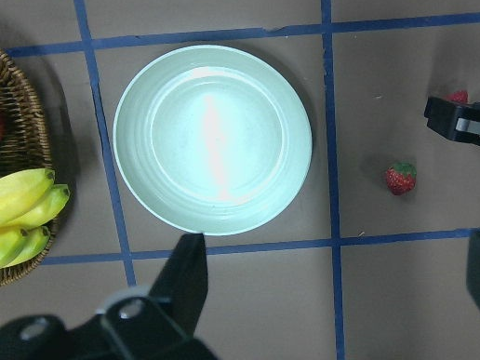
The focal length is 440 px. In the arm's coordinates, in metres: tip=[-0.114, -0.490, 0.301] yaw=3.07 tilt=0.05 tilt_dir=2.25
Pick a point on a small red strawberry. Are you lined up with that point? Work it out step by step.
Small red strawberry: at (400, 176)
Spot straight below the gripper: (312, 102)
Offset right in the image ~ 0.089 m
Offset up in the image ~ -0.076 m
Image right, in the arm's axes = (cos(yaw), sin(yaw)) = (cos(3.07), sin(3.07)) = (-0.997, 0.072)
Image up, in the arm's axes = (-sin(yaw), cos(yaw)) = (-0.072, -0.997)
Move = offset right * image right + offset up * image up = 0.089 * (-0.997, 0.072) + (-0.076) * (-0.072, -0.997) = (-0.083, 0.082) m
Goal = tip + move = (-0.114, -0.490) + (-0.083, 0.082) = (-0.197, -0.408) m
Distance to move = sqrt((-0.083)**2 + 0.082**2) = 0.117 m
Lined up (within 0.02 m)? 0.117 >= 0.02, so no
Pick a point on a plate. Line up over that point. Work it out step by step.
Plate: at (214, 137)
Spot straight below the gripper: (312, 102)
Offset right in the image ~ -0.103 m
Offset up in the image ~ -0.032 m
Image right, in the arm's axes = (cos(yaw), sin(yaw)) = (cos(3.07), sin(3.07)) = (-0.997, 0.072)
Image up, in the arm's axes = (-sin(yaw), cos(yaw)) = (-0.072, -0.997)
Move = offset right * image right + offset up * image up = -0.103 * (-0.997, 0.072) + (-0.032) * (-0.072, -0.997) = (0.105, 0.024) m
Goal = tip + move = (-0.114, -0.490) + (0.105, 0.024) = (-0.009, -0.466) m
Distance to move = sqrt(0.105**2 + 0.024**2) = 0.108 m
Lined up already (within 0.02 m)? 0.108 >= 0.02, so no
